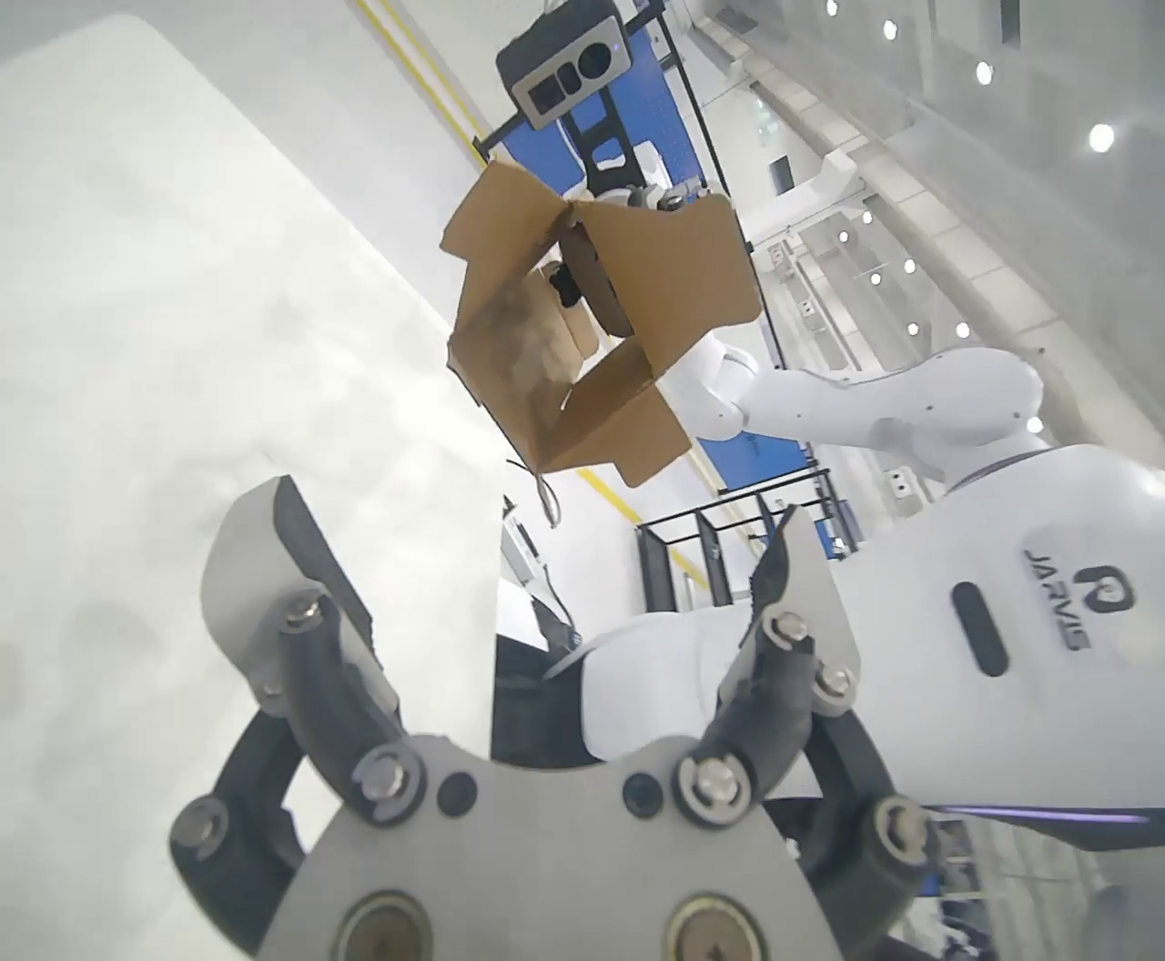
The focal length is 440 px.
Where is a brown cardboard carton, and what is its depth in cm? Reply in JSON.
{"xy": [661, 278], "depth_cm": 14.7}
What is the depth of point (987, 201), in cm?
358.6
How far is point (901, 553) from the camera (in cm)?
37.4
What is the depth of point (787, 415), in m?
0.529
